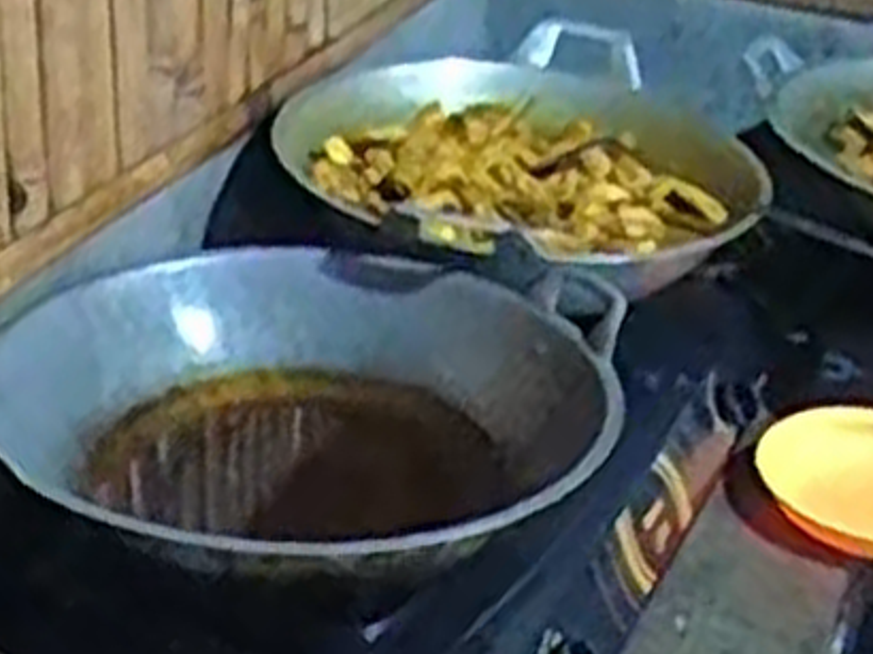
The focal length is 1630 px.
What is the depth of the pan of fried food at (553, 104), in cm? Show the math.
Endpoints: (290, 97), (756, 224)
Physical size ≈ 43.3 cm
Apparent size = sqrt((756 - 290)^2 + (224 - 97)^2) = 483 px
Depth = focal length * physical size / apparent size = 1630 * 43.3 / 483 = 146.1 cm
